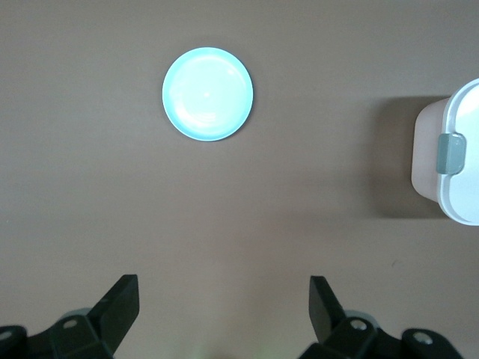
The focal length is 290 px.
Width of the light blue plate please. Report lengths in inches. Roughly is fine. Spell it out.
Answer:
Seven inches.
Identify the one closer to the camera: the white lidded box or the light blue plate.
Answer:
The white lidded box.
